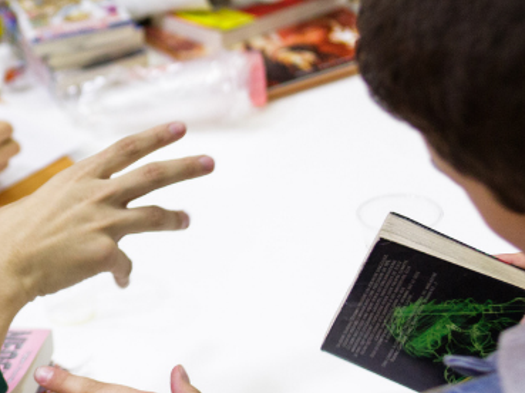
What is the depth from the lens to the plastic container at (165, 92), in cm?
108.3
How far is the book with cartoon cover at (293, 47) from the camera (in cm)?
116.0
